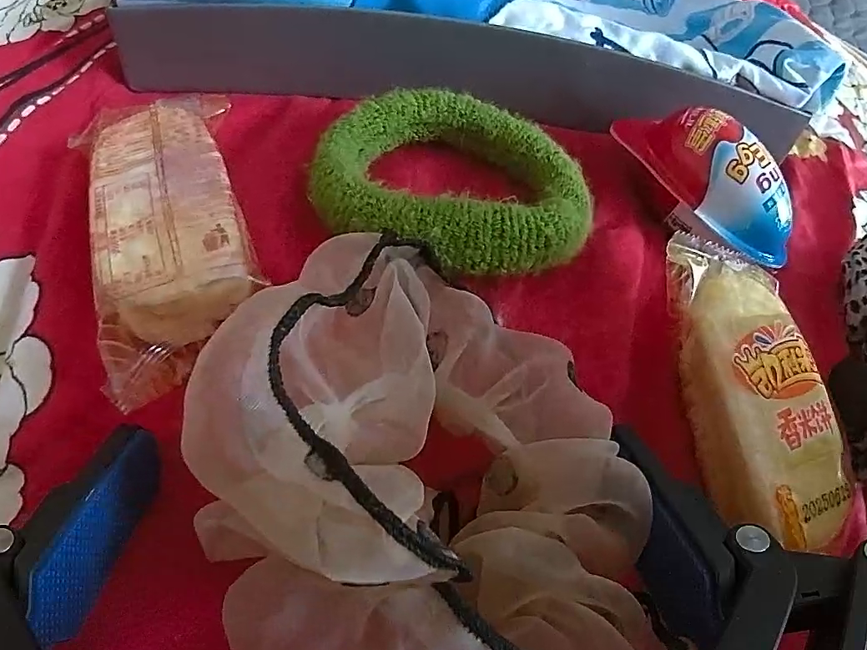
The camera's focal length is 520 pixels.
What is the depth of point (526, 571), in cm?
7.2
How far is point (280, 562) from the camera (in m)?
0.07
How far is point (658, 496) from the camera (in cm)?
7.8
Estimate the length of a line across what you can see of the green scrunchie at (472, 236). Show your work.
Actual size ≈ 8.2 cm
Edges: (322, 137), (590, 226)
Apparent size = sqrt((590 - 322)^2 + (226 - 137)^2) = 282 px
